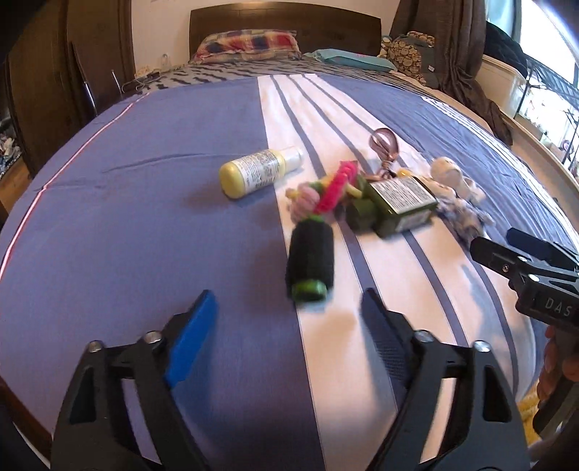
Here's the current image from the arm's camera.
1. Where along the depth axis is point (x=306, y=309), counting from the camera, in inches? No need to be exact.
roughly 5 in
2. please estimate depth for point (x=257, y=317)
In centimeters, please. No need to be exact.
roughly 12 cm
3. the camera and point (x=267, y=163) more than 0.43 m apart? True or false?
false
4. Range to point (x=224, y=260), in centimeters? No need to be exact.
roughly 14 cm
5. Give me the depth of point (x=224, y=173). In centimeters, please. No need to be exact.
roughly 17 cm
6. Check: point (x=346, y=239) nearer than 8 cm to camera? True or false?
false
